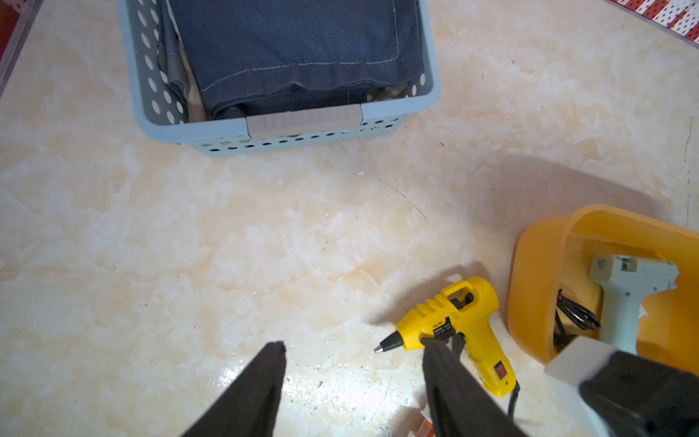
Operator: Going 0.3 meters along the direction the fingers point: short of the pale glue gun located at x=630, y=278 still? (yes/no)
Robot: No
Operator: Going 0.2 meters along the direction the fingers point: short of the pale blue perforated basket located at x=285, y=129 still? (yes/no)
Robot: No
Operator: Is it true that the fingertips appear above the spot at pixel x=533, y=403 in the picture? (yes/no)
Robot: Yes
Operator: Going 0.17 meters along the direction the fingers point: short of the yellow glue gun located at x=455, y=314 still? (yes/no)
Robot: No
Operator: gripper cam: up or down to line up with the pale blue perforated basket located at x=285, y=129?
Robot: Up
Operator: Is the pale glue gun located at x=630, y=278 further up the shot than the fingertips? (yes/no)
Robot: Yes
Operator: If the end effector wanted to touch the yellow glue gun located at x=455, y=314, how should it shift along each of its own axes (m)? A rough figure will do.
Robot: Right 0.10 meters; down 0.10 meters; forward 0.11 meters
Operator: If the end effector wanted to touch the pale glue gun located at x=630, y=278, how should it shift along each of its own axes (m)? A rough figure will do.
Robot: Right 0.30 meters; down 0.09 meters; forward 0.15 meters
